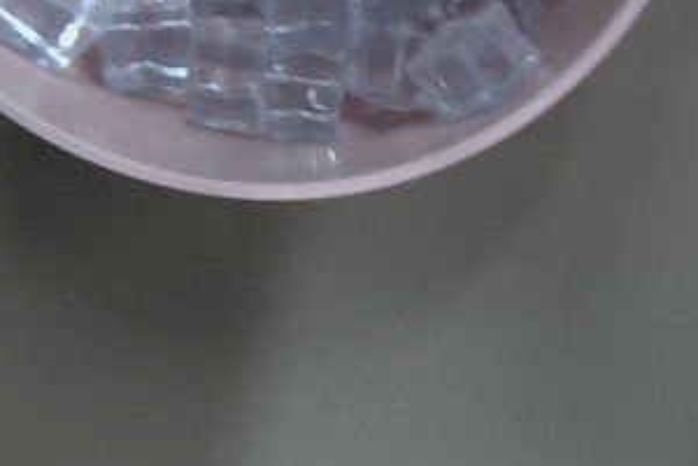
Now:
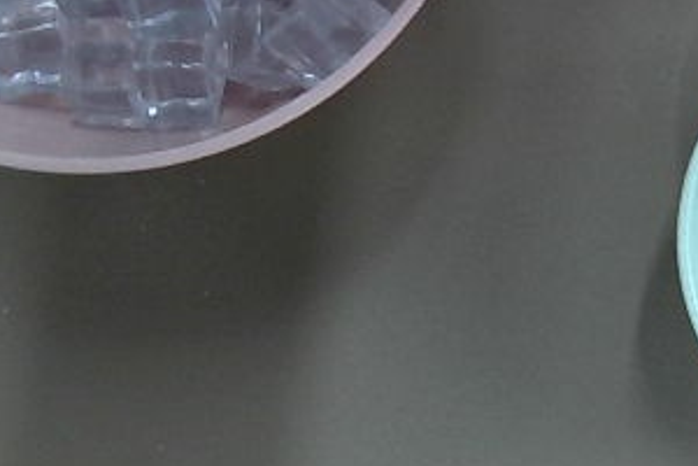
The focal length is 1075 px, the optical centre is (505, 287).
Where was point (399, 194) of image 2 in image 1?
[494, 220]
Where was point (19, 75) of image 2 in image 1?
[134, 65]
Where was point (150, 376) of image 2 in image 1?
[217, 378]
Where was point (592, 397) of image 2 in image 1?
[662, 445]
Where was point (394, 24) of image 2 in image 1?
[562, 78]
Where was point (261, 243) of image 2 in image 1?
[348, 255]
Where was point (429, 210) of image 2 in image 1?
[522, 240]
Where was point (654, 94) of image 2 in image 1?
out of view
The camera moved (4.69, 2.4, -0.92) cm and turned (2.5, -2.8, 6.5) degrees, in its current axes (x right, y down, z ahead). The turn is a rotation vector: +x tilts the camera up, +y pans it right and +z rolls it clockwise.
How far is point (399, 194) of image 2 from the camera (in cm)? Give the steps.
Same point in image 1: (494, 220)
Lens distortion: small
With the camera's turn undone = (494, 220) rotated by (-2.5, 2.8, -6.5) degrees = (542, 266)
Parallax in x = 542 − 399 = 143 px
Pixels from centre = 542 − 505 = 37 px
Depth = (focal length × move right − pixels from centre × move ahead) / parallax = (1075 × 4.69 − 37 × (-0.92)) / 143 = (5041.75 − (-34.04)) / 143 = 5075.79 / 143 = 35.5 cm
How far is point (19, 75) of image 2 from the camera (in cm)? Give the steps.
Same point in image 1: (134, 65)
Lens distortion: small
With the camera's turn undone = (134, 65) rotated by (-2.5, 2.8, -6.5) degrees = (175, 156)
Parallax in x = 175 − 19 = 156 px
Pixels from centre = 175 − 505 = -330 px
Depth = (focal length × move right − pixels from centre × move ahead) / parallax = (1075 × 4.69 − (-330) × (-0.92)) / 156 = (5041.75 − 303.6) / 156 = 4738.15 / 156 = 30.4 cm
